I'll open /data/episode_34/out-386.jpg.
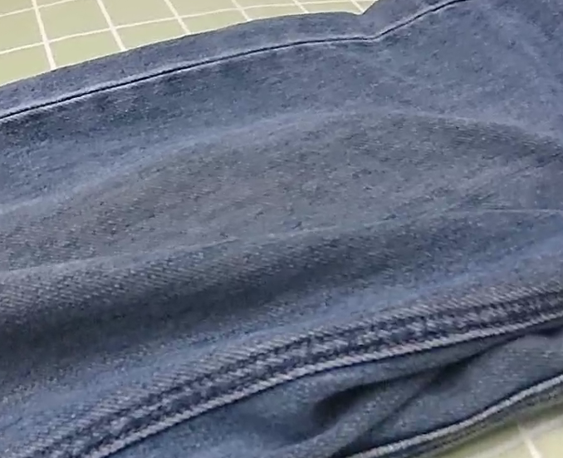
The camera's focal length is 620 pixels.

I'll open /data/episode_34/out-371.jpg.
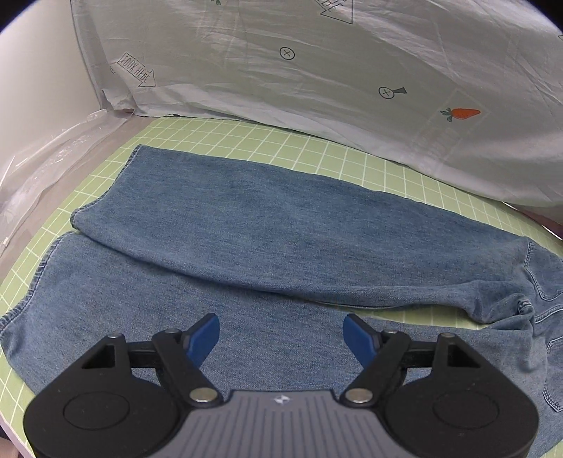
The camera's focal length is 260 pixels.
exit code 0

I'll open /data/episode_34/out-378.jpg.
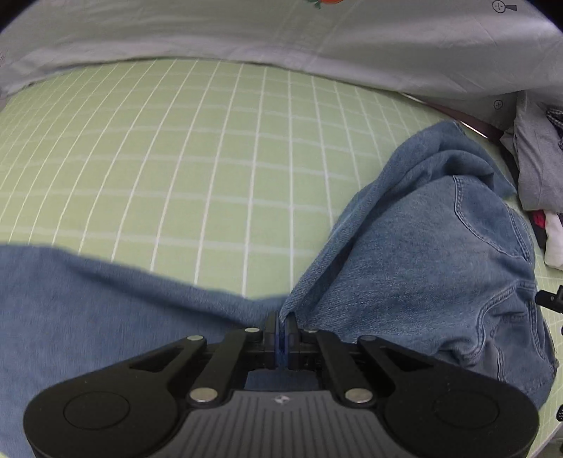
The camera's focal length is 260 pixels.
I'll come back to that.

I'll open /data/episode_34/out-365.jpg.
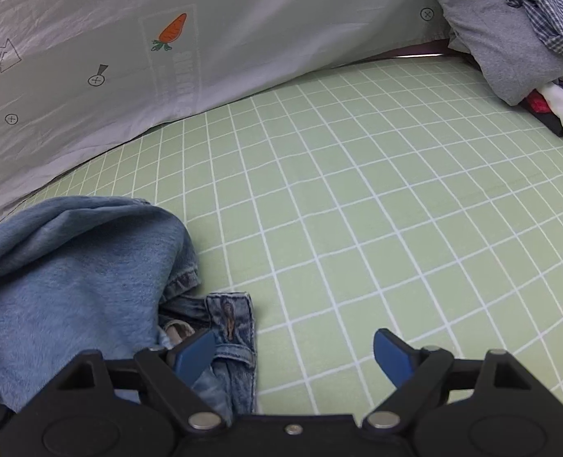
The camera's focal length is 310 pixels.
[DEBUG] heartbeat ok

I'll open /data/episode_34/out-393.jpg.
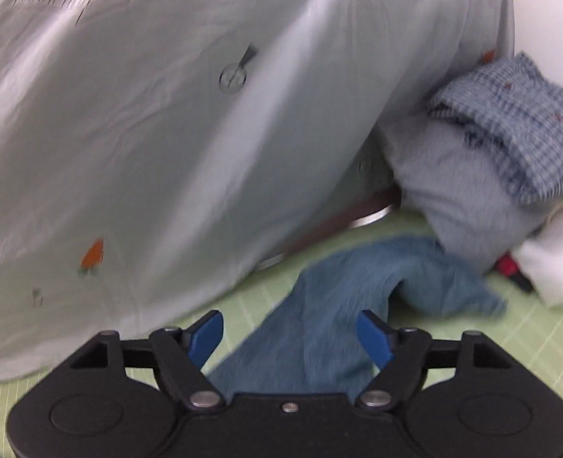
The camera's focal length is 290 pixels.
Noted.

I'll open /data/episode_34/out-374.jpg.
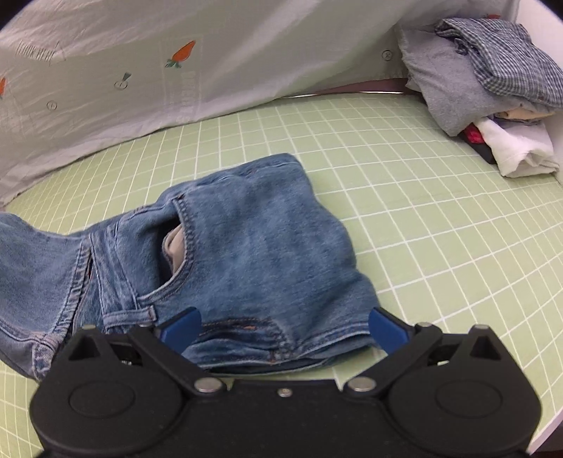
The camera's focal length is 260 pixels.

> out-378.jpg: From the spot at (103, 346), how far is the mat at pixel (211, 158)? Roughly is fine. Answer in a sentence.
The real-world distance between the spot at (103, 346) and the mat at pixel (211, 158) is approximately 20 centimeters.
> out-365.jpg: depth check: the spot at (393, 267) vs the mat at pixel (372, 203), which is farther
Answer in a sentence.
Comparing how far the spot at (393, 267) and the mat at pixel (372, 203) are from the camera, the farther is the mat at pixel (372, 203).
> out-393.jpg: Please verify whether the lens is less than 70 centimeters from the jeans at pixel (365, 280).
Yes.
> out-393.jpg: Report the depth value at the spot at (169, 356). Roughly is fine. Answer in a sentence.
From the look of it, the spot at (169, 356) is 7 centimeters from the camera.
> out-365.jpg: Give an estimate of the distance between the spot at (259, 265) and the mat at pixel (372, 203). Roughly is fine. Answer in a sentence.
The estimated distance from the mat at pixel (372, 203) to the spot at (259, 265) is 12 centimeters.
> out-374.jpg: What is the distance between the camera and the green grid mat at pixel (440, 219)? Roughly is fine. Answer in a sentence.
Seen from the camera, the green grid mat at pixel (440, 219) lies at a depth of 28 centimeters.
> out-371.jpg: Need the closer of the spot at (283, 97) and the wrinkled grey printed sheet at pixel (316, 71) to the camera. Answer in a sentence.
Of the spot at (283, 97) and the wrinkled grey printed sheet at pixel (316, 71), the shallower in depth is the wrinkled grey printed sheet at pixel (316, 71).
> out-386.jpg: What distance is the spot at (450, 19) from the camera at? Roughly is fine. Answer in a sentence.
Relative to the camera, the spot at (450, 19) sits at a depth of 33 centimeters.
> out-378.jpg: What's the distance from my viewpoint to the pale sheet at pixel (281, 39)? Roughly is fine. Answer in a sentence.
The scene depth at the pale sheet at pixel (281, 39) is 31 centimeters.
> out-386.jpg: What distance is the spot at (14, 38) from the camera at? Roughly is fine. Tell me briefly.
The spot at (14, 38) sits 32 centimeters from the camera.
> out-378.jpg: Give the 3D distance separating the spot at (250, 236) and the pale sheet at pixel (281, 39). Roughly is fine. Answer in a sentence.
The 3D distance between the spot at (250, 236) and the pale sheet at pixel (281, 39) comes to 34 centimeters.
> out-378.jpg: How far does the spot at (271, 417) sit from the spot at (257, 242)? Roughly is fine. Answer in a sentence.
The segment joining the spot at (257, 242) and the spot at (271, 417) has a length of 17 centimeters.
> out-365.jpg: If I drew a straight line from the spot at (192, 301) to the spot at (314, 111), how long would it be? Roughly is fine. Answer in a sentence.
distance from the spot at (192, 301) to the spot at (314, 111) is roughly 30 centimeters
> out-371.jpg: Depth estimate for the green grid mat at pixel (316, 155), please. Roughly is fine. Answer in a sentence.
The depth of the green grid mat at pixel (316, 155) is 44 centimeters.
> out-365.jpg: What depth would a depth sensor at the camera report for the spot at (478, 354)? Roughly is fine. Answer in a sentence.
Looking through the camera, the spot at (478, 354) is about 18 centimeters away.
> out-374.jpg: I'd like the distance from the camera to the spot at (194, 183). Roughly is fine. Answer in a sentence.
Along the camera's viewing axis, the spot at (194, 183) is 25 centimeters out.
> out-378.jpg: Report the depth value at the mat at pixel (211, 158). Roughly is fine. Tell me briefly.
The mat at pixel (211, 158) sits 24 centimeters from the camera.
